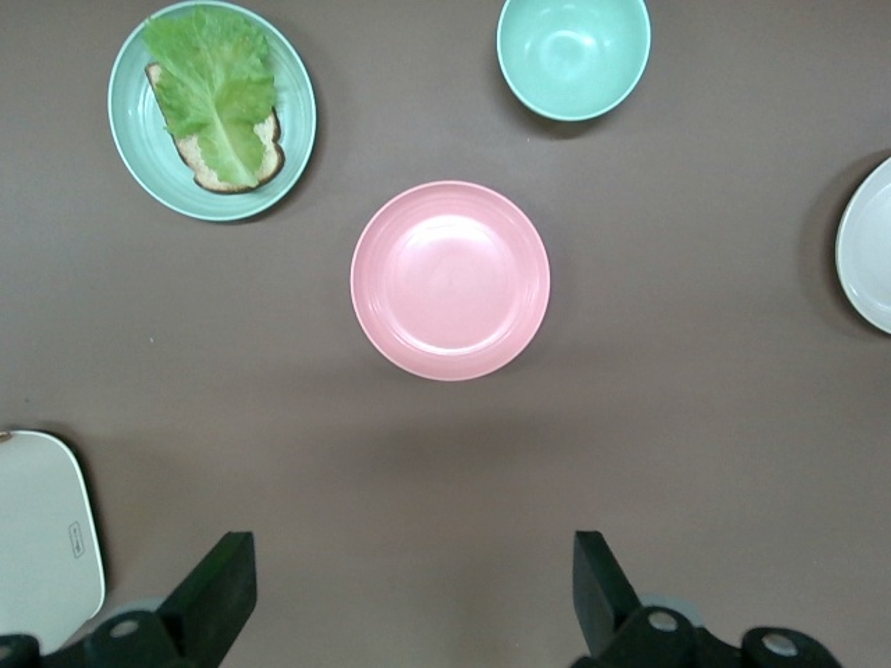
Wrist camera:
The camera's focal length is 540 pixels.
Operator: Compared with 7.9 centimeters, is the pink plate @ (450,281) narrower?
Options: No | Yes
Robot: No
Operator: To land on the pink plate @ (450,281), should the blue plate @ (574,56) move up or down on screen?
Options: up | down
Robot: down
